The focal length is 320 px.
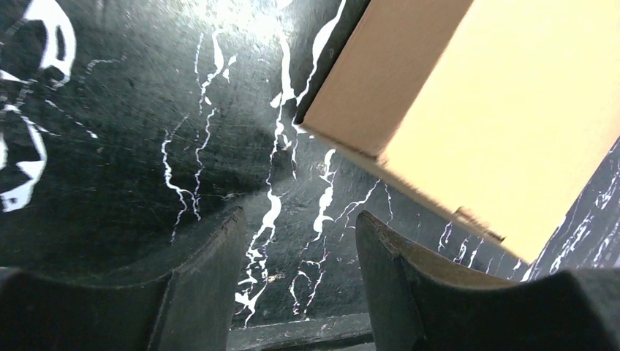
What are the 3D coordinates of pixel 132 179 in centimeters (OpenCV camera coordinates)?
(-7.2, 0.0, 13.2)

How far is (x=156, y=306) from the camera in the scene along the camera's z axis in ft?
0.202

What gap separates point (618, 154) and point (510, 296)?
1.636 feet

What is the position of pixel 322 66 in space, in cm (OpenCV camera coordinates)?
(0.9, -5.5, 15.5)

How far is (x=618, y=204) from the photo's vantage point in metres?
0.459

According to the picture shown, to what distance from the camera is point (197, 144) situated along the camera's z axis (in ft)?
0.458

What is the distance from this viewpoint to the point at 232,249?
0.126m

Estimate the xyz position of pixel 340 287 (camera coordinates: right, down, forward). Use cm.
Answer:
(2.5, 7.7, 22.2)

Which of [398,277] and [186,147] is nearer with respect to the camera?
[398,277]

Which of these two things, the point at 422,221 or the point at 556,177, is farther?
the point at 422,221

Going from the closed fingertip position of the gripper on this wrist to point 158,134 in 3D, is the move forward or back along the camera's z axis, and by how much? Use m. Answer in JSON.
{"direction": "back", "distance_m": 0.019}

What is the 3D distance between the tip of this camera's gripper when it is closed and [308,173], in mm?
33

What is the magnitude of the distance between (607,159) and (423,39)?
1.342ft

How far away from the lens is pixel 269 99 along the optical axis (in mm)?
148

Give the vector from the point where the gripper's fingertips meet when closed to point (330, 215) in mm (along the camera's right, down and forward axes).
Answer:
(18, 5, 43)

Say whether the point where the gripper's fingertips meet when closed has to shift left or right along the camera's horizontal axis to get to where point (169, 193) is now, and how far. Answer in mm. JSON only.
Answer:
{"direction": "left", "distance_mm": 58}

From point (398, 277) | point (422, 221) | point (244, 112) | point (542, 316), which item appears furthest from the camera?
point (422, 221)

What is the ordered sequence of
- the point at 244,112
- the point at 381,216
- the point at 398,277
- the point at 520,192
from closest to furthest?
the point at 398,277 < the point at 244,112 < the point at 520,192 < the point at 381,216

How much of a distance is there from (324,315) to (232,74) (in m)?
0.175

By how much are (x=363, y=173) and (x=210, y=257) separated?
4.72 inches

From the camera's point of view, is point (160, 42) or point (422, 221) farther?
point (422, 221)

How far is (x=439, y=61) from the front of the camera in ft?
0.361

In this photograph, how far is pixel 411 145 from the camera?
0.119 m

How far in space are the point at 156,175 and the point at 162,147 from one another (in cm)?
1.3

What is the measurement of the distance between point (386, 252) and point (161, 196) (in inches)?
3.95

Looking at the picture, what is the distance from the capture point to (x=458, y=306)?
5.2 cm

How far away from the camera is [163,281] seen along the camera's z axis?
6.6 cm
